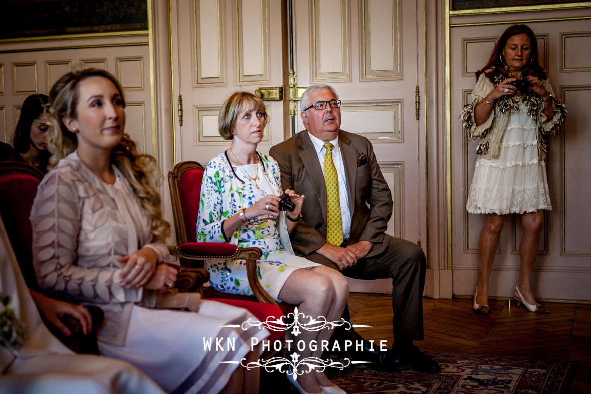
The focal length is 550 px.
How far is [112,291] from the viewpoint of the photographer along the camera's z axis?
148cm

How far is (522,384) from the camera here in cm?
240

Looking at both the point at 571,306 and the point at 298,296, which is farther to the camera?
the point at 571,306

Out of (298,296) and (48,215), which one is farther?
(298,296)

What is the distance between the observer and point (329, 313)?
2.36m

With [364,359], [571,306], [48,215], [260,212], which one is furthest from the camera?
[571,306]

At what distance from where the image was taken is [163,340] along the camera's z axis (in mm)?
1461

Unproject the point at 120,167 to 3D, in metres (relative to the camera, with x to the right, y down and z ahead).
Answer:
(-0.53, -0.09, 1.68)

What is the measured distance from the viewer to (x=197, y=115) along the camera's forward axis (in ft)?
14.4

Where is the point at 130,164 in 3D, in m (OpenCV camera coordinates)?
(-0.50, -0.10, 1.68)

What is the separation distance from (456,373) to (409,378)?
8.9 inches

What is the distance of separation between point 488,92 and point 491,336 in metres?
1.58

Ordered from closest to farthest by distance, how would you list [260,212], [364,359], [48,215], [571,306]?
[48,215]
[260,212]
[364,359]
[571,306]

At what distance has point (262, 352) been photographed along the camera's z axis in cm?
171

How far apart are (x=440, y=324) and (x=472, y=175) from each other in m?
1.20

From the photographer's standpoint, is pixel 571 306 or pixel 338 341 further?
pixel 571 306

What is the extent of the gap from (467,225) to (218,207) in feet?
7.67

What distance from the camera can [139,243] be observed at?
165cm

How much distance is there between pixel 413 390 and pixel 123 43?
353 centimetres

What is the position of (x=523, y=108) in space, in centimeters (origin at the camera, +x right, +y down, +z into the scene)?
(150, -58, 364)

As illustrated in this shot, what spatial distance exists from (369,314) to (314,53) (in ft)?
6.49

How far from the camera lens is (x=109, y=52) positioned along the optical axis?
4.55m

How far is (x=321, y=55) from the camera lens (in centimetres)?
420
